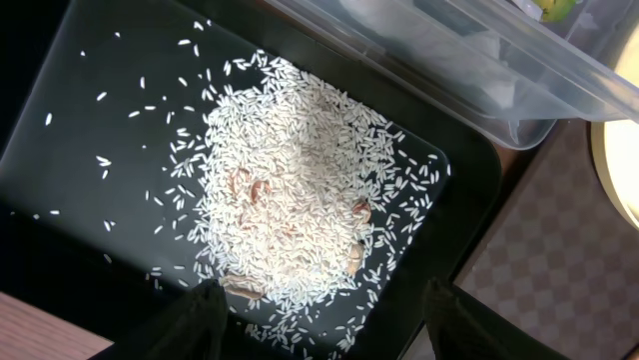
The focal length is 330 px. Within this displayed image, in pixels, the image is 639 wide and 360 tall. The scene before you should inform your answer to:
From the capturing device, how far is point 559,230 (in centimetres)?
21.2

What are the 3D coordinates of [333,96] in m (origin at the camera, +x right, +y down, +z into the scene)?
(0.007, -0.050, 0.195)

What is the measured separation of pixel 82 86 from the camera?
0.190 m

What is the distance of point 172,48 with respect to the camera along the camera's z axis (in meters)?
0.189

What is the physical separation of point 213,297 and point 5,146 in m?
0.193

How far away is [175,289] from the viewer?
8.13 inches

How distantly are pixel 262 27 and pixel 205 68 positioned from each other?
0.041m

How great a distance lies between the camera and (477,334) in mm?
63

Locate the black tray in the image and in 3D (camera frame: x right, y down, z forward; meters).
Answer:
[100, 230], at (-0.138, 0.031, 0.200)

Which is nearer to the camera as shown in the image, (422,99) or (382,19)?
(382,19)

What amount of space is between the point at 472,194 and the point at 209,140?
16.1cm

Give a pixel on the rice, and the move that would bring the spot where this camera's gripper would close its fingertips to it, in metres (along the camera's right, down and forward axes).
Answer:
[291, 190], offset (-0.018, -0.028, 0.102)

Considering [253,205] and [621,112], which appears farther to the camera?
[253,205]

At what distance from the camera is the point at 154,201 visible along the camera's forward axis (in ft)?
0.653

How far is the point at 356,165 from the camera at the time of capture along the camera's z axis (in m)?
0.200

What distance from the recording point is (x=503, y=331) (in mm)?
63

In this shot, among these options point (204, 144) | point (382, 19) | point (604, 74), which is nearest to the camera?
point (604, 74)

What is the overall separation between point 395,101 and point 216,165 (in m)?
0.115

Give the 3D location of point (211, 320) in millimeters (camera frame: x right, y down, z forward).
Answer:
(-31, 40, 91)
